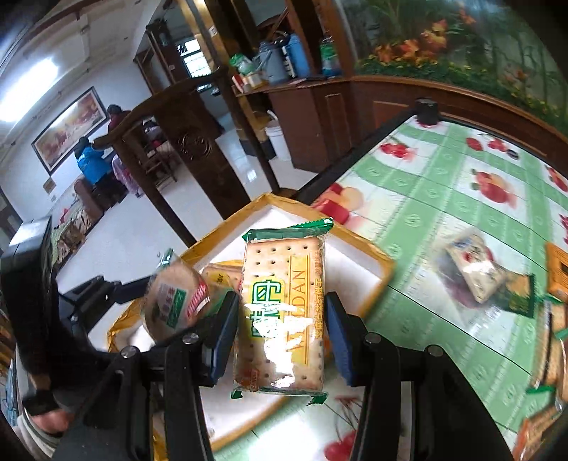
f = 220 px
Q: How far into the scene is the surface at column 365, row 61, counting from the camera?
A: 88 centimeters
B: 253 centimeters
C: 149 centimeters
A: A
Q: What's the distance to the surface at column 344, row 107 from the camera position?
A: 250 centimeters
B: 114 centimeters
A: B
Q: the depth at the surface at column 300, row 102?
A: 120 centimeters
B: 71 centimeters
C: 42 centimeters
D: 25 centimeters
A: A
